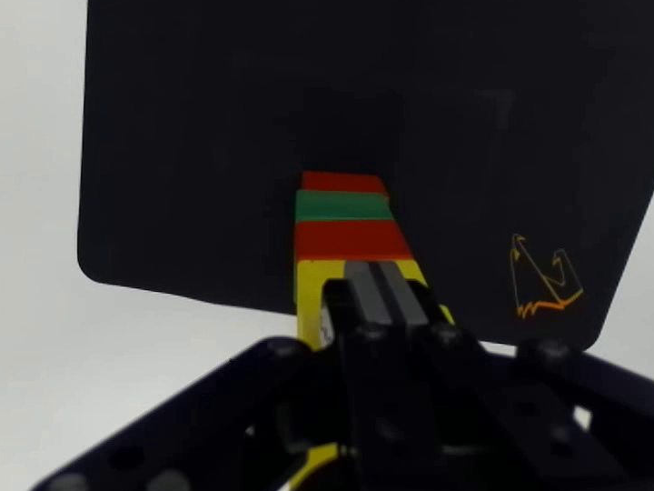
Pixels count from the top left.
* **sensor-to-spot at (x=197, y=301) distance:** 18 inches
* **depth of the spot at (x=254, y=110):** 16 inches
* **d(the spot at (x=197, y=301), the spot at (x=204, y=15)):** 8 inches
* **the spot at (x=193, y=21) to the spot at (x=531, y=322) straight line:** 12 inches
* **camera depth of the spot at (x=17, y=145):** 16 inches
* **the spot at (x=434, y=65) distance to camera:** 16 inches
